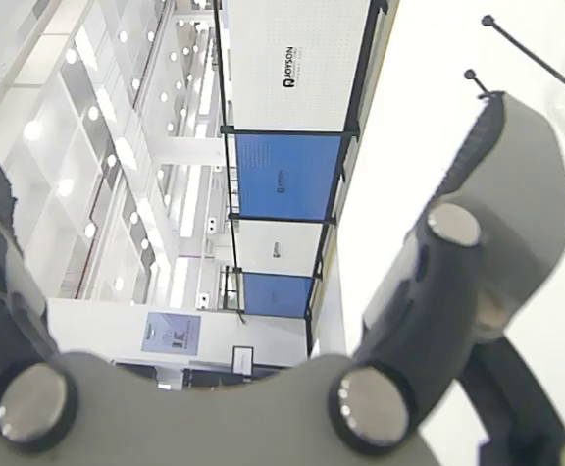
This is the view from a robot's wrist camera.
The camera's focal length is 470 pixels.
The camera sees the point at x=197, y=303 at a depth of 6794 millimetres.
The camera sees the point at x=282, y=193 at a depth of 4226 millimetres.
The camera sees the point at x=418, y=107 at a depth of 453 millimetres.
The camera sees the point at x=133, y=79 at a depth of 5946 millimetres.
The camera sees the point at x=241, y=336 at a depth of 6094 millimetres.
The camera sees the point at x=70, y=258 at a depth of 5990 millimetres.
